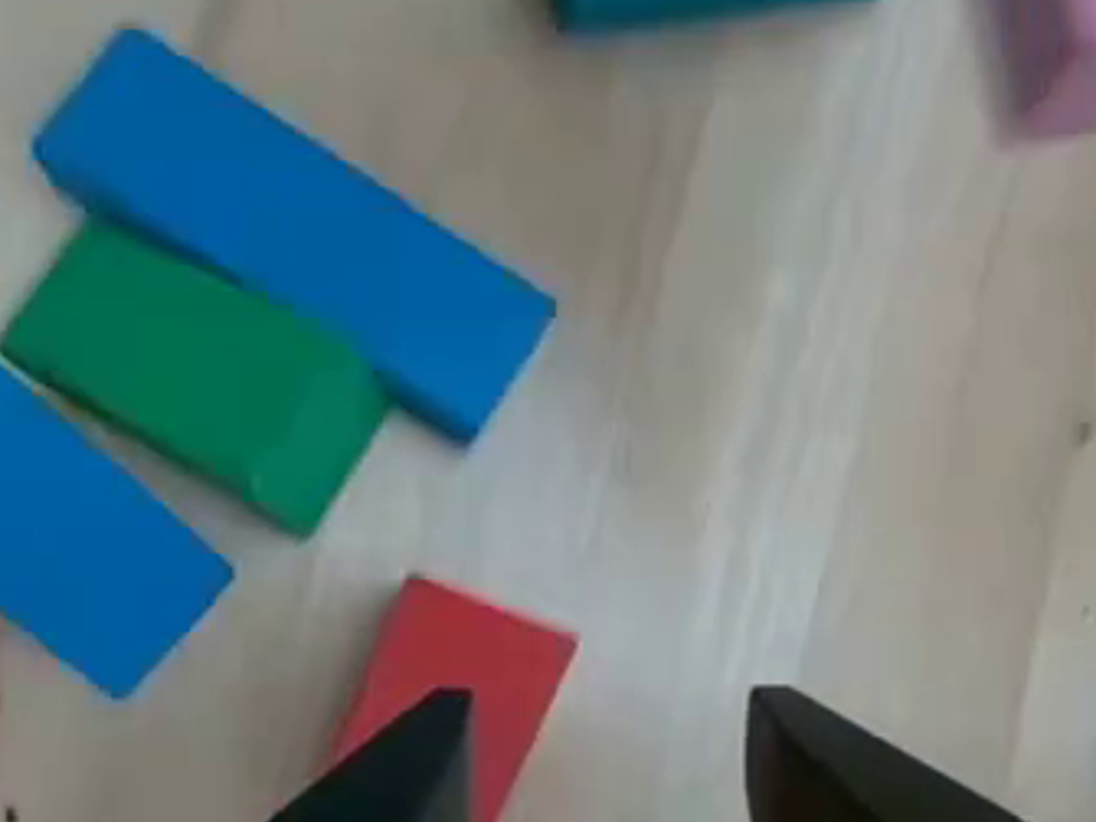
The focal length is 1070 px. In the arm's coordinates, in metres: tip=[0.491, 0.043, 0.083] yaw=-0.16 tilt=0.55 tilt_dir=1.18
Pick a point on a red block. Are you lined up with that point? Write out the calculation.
Red block: pixel (476, 650)
Spot straight below the gripper: (524, 725)
Offset right in the image: about -0.008 m
Offset up in the image: about 0.012 m
Image right, in the arm's axes = (cos(yaw), sin(yaw)) = (cos(-0.16), sin(-0.16)) = (0.987, -0.159)
Image up, in the arm's axes = (-sin(yaw), cos(yaw)) = (0.159, 0.987)
Move = offset right * image right + offset up * image up = -0.008 * (0.987, -0.159) + 0.012 * (0.159, 0.987) = (-0.006, 0.013) m
New position = tip + move = (0.491, 0.043) + (-0.006, 0.013) = (0.485, 0.056) m
Length of the move = sqrt((-0.006)^2 + 0.013^2) = 0.014 m
Lined up (within 0.02 m)? 0.014 < 0.02, so yes
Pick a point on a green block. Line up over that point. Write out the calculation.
Green block: pixel (194, 368)
Spot straight below the gripper: (524, 725)
Offset right in the image: about -0.055 m
Offset up in the image: about 0.058 m
Image right, in the arm's axes = (cos(yaw), sin(yaw)) = (cos(-0.16), sin(-0.16)) = (0.987, -0.159)
Image up, in the arm's axes = (-sin(yaw), cos(yaw)) = (0.159, 0.987)
Move = offset right * image right + offset up * image up = -0.055 * (0.987, -0.159) + 0.058 * (0.159, 0.987) = (-0.045, 0.066) m
New position = tip + move = (0.491, 0.043) + (-0.045, 0.066) = (0.446, 0.109) m
Length of the move = sqrt((-0.045)^2 + 0.066^2) = 0.080 m
Lined up before the move (within 0.02 m)? 0.080 >= 0.02, so no
